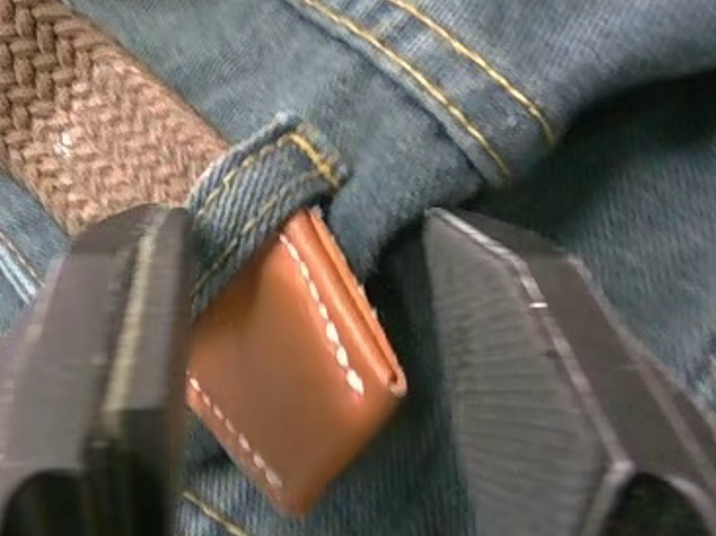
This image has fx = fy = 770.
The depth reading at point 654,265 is 11.9 centimetres.
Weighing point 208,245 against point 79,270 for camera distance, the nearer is point 79,270.
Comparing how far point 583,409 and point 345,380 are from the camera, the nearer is point 583,409.
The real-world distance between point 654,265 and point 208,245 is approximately 6.6 centimetres.
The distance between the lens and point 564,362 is 6.7 centimetres.
